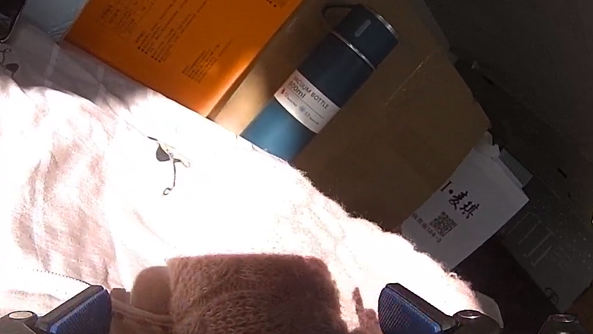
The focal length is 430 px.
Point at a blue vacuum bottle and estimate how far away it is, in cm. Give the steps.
Location: (336, 69)
Edges: (299, 66), (343, 103)
Size in the image = sqrt((343 - 299)^2 + (103 - 66)^2) = 57 px
Actual size ≈ 6.2 cm
Distance from the camera = focal length * actual size / size in the image = 430 * 6.2 / 57 = 46.8 cm
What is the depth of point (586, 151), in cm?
407.0
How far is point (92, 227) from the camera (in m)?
0.180
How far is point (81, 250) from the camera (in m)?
0.165
